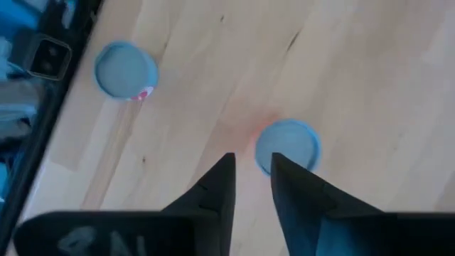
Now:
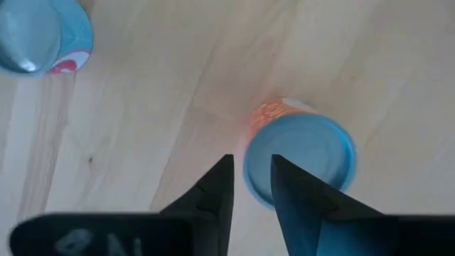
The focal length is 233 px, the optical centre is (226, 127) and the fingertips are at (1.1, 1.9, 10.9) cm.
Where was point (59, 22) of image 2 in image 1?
[145, 68]
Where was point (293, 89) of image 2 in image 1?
[284, 108]
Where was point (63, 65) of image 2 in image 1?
[141, 94]
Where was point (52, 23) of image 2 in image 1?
[141, 69]
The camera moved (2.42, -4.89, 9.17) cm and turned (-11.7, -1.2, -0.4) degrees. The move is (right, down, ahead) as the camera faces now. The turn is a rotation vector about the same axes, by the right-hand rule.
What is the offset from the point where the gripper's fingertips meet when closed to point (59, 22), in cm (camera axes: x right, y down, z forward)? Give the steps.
In image 1: (145, 68)
Lens distortion: small
Corrected for the turn = (145, 68) rotated by (11.7, 1.2, 0.4) degrees = (145, 14)
Disparity in x = 145 - 59 = 86 px
Pixels from centre = 145 - 226 = -81 px
Depth = (focal length * move right - pixels from centre * move ahead) / disparity = (233 * 2.42 - (-81) * 9.17) / 86 = (563.86 - (-742.77)) / 86 = 1306.63 / 86 = 15.2 cm
Right of the camera ≈ -11.1 cm
Down from the camera ≈ -7.0 cm
Offset = (right, down, depth) - fingertips = (-11.1, -7.0, 15.2) - (1.1, 1.9, 10.9) = (-12.2, -8.9, 4.3) cm
Would closing now pinch that exact spot? no
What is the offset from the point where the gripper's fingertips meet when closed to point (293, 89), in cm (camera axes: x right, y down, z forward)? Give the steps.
In image 1: (284, 108)
Lens distortion: small
Corrected for the turn = (284, 108) rotated by (11.7, 1.2, 0.4) degrees = (292, 59)
Disparity in y = 59 - 89 = -30 px
Pixels from centre = 59 - 127 = -68 px
Depth = (focal length * move down - pixels from centre * move ahead) / disparity = (233 * (-4.89) - (-68) * 9.17) / (-30) = (-1139.37 - (-623.56)) / (-30) = -515.81 / (-30) = 17.2 cm
Right of the camera = (x - centre x) * depth / focal length = (293 - 226) * 17.2 / 233 = 4.9 cm
Down from the camera = (y - centre y) * depth / focal length = (89 - 127) * 17.2 / 233 = -2.8 cm
Offset = (right, down, depth) - fingertips = (4.9, -2.8, 17.2) - (1.1, 1.9, 10.9) = (3.8, -4.7, 6.3) cm
Would closing now pinch that exact spot? no
